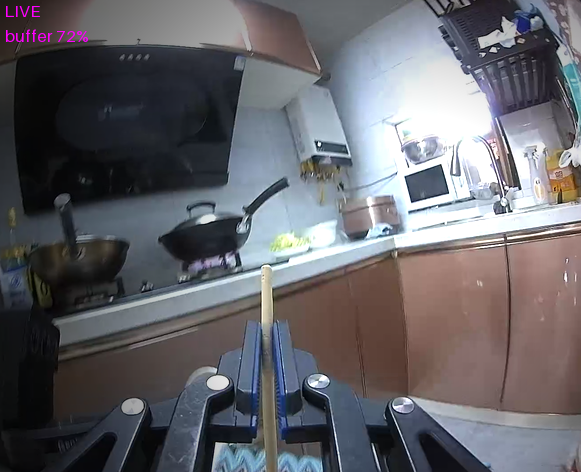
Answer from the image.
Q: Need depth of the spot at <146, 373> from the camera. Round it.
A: approximately 44 centimeters
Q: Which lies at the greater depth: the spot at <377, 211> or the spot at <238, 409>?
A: the spot at <377, 211>
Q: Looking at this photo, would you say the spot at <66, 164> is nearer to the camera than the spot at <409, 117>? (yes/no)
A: yes
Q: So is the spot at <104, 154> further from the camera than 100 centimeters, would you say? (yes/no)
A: no
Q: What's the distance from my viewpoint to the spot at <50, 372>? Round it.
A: approximately 13 centimeters
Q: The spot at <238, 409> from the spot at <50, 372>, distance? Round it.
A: approximately 18 centimeters
